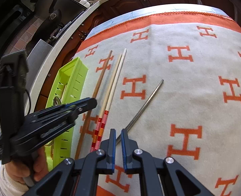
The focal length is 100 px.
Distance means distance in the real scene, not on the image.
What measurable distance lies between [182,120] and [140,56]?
5.70 inches

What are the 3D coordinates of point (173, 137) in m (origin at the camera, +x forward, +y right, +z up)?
(0.113, 0.069, -0.051)

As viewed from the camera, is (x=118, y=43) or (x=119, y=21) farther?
(x=119, y=21)

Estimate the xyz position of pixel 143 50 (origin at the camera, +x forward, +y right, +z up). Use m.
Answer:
(0.198, 0.049, 0.102)

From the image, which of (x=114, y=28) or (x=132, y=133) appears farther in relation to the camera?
(x=114, y=28)

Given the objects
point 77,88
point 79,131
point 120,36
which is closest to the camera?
point 79,131

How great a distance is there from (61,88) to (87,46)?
0.633 feet

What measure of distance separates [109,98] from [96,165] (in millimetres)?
134

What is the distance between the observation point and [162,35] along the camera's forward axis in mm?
188

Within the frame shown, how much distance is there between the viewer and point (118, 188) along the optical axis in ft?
0.37

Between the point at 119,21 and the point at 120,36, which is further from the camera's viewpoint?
the point at 119,21

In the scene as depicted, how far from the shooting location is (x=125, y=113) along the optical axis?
0.535 feet

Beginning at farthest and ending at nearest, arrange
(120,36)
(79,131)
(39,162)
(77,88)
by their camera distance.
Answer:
(120,36), (77,88), (79,131), (39,162)

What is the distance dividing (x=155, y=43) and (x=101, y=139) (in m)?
0.22

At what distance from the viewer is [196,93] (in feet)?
0.38

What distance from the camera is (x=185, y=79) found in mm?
132

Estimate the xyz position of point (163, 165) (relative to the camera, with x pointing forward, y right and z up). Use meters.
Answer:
(0.064, 0.035, -0.053)

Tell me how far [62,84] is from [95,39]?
20.7 centimetres

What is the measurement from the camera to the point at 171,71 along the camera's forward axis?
149 mm

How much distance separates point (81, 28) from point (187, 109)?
64.7cm

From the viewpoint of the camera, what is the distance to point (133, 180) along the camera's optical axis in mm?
110

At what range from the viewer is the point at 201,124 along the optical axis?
0.327ft

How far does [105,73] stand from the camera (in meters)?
0.23
